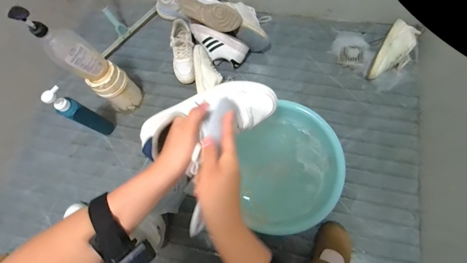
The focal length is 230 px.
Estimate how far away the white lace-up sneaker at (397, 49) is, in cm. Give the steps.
Opposite edges: (402, 19), (371, 79)
Real size across the line of sight ≈ 23.8 cm
Size in pixels = √((402 − 371)² + (79 − 19)²) = 68 px
Distance = focal length × real size ÷ size in pixels = 230 × 23.8 ÷ 68 = 80.5 cm
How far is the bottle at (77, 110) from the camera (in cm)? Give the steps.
Opposite edges: (44, 91), (110, 134)
Real size across the line of sight ≈ 25.5 cm
Size in pixels = √((110 − 44)² + (134 − 91)²) = 79 px
Distance = focal length × real size ÷ size in pixels = 230 × 25.5 ÷ 79 = 74.2 cm
